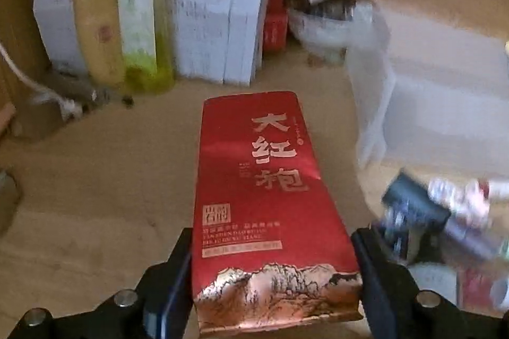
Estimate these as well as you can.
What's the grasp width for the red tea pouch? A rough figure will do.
around 50 millimetres
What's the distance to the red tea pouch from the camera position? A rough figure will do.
around 97 millimetres
